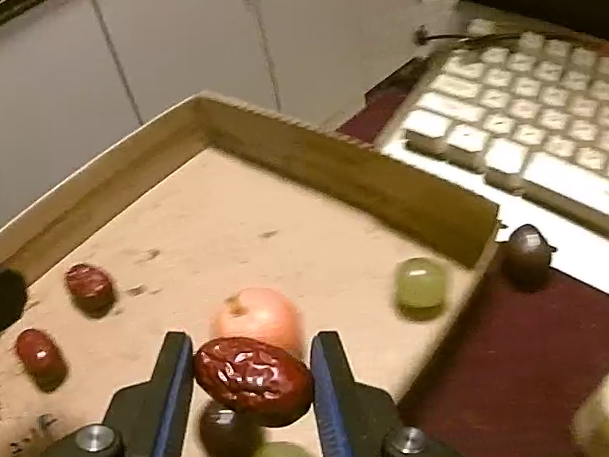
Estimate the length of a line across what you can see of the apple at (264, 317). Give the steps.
Real size: about 3.3 cm
Edges: (220, 308), (303, 326)
Apparent size = sqrt((303 - 220)^2 + (326 - 308)^2) = 85 px
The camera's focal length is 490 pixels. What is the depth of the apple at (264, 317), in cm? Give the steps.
Depth = focal length * real size / apparent size = 490 * 3.3 / 85 = 19.0 cm
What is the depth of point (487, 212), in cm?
19.4
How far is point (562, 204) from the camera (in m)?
0.210
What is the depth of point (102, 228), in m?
0.285
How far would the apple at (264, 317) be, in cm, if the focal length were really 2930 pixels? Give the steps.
Depth = focal length * real size / apparent size = 2930 * 3.3 / 85 = 113.8 cm
